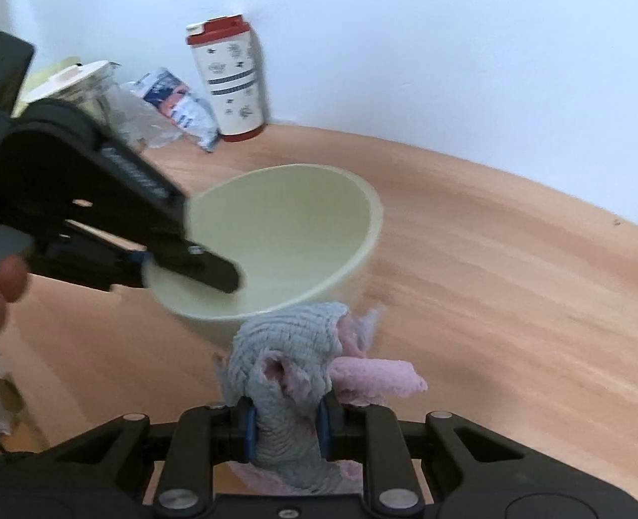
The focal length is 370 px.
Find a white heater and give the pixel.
I don't see a white heater.
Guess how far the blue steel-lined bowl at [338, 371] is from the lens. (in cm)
I can't tell, because I don't see any blue steel-lined bowl.
